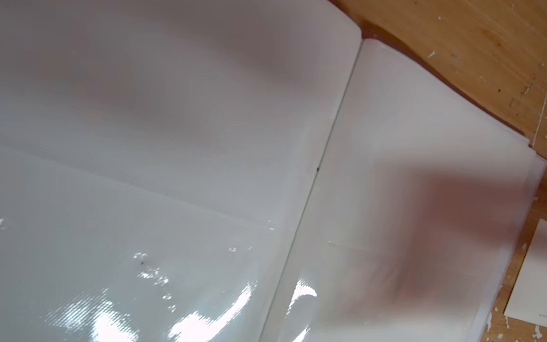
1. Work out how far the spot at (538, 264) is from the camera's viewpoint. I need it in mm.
268 millimetres
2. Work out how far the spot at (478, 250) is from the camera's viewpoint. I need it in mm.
245 millimetres
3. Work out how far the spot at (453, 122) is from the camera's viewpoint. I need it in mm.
223 millimetres
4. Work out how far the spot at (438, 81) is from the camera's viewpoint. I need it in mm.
216 millimetres
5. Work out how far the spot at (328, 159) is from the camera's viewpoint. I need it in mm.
200 millimetres
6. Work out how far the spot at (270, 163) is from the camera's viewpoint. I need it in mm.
192 millimetres
